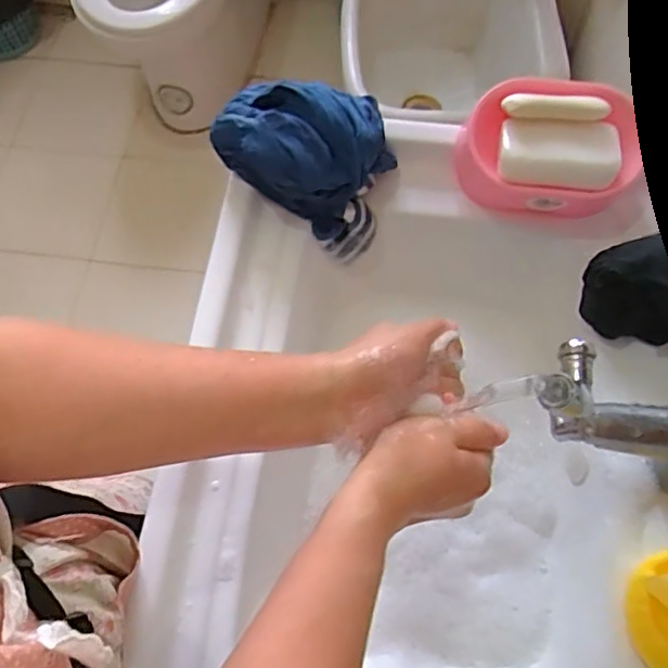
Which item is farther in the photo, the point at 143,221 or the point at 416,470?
the point at 143,221

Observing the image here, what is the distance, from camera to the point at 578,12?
1.17m

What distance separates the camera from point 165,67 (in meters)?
1.39

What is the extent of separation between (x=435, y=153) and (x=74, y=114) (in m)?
1.43

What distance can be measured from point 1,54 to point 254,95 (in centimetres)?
159.9

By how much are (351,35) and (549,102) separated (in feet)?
2.98

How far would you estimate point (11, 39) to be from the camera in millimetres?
1737

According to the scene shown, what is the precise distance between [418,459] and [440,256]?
304mm

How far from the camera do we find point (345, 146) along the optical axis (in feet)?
1.77

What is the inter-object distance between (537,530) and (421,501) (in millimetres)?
247

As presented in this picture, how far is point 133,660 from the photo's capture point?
1.378ft

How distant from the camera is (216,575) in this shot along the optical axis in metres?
0.47

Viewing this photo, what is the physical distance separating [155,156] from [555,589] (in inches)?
57.24

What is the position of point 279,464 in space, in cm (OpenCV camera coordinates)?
(-5.1, 12.1, 57.4)

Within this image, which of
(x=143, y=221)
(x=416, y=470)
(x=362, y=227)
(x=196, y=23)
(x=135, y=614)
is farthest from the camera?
(x=143, y=221)

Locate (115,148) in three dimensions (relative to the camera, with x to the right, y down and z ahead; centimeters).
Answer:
(-58.2, -49.5, 164.3)

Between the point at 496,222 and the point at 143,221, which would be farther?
the point at 143,221

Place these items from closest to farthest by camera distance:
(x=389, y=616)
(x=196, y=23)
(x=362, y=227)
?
(x=389, y=616) → (x=362, y=227) → (x=196, y=23)

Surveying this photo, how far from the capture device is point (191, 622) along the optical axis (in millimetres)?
456

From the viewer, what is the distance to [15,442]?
0.988ft

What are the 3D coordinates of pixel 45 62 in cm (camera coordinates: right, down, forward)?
(-82.1, -77.2, 175.3)

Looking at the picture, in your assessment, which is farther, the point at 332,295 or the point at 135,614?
the point at 332,295

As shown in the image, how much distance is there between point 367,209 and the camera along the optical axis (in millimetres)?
596
